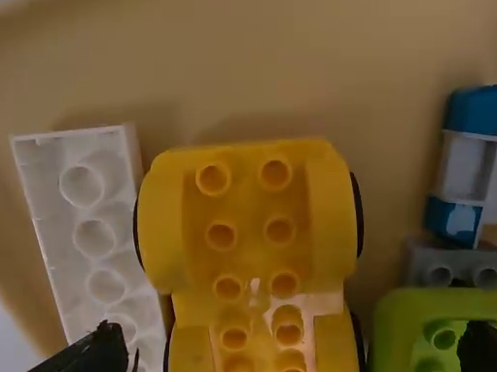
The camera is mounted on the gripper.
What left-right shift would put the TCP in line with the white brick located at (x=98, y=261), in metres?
Estimate: 0.057 metres to the left.
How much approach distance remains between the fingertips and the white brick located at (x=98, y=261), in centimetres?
I'd say 2.5 centimetres.
